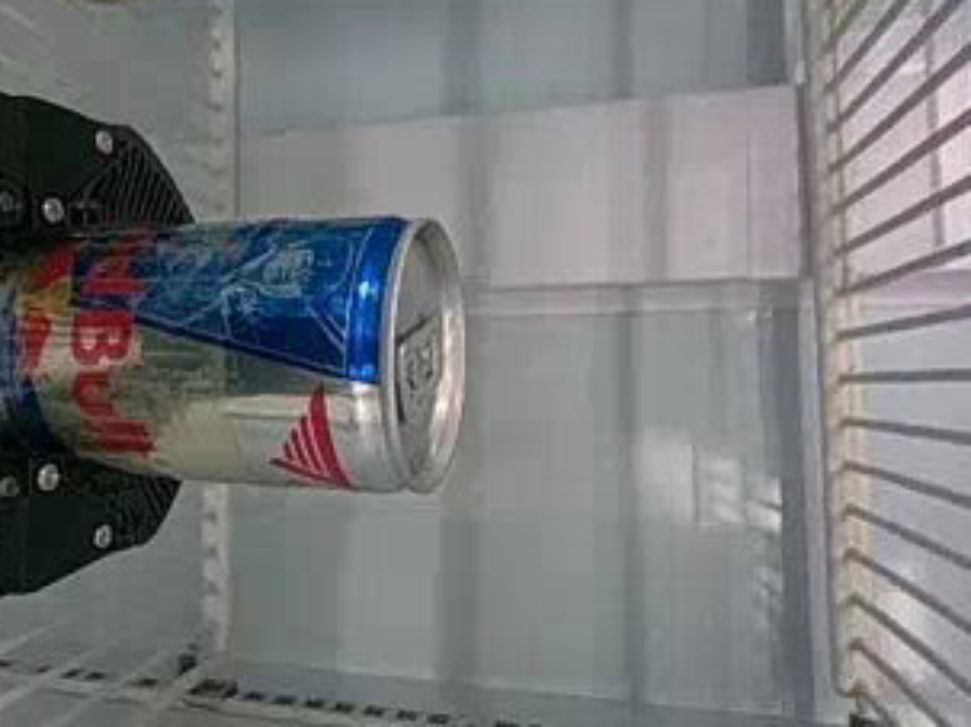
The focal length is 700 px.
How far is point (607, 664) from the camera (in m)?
0.314
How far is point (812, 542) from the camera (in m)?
0.296
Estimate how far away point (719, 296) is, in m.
0.311
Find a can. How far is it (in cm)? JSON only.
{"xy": [238, 350], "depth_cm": 12.3}
